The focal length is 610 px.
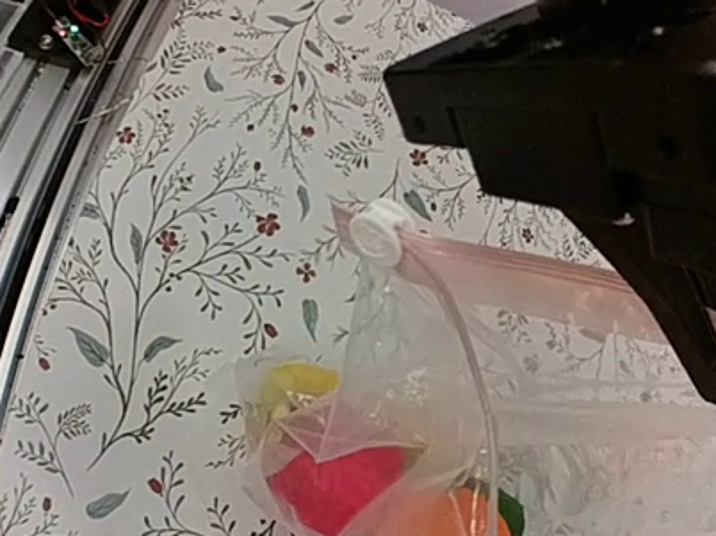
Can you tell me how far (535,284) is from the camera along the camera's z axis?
0.499ft

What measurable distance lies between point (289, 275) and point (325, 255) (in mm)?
34

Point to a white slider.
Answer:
(380,230)

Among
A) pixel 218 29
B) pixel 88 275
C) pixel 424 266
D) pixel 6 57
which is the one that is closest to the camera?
pixel 424 266

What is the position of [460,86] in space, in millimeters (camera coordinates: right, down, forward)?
(14, -25, 81)

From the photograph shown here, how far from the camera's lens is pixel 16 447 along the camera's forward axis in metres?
0.317

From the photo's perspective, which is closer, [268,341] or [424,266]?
[424,266]

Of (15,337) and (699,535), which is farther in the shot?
(699,535)

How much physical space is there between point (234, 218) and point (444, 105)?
1.205 ft

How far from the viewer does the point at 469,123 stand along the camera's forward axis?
8.5 centimetres

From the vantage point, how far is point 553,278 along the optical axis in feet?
0.486

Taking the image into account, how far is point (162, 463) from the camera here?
1.155 ft

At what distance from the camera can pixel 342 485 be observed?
0.976 feet

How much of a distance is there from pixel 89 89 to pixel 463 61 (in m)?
0.423

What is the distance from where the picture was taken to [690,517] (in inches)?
20.29

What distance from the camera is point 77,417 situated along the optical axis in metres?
0.341

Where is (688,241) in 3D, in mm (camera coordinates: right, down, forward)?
(39, -4, 65)

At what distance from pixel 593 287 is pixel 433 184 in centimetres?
39.9
